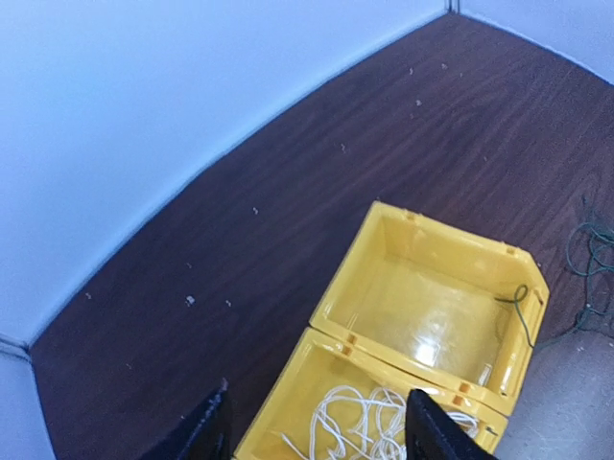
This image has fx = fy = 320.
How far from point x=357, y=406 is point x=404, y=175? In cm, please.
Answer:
26.4 centimetres
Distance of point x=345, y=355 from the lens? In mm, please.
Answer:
223 millimetres
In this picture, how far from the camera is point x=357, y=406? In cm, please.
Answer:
26.8 centimetres
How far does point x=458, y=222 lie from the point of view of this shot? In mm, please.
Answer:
330 millimetres
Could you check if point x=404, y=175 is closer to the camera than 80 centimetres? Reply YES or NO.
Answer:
YES
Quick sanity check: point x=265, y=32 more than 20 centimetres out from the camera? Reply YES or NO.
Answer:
YES
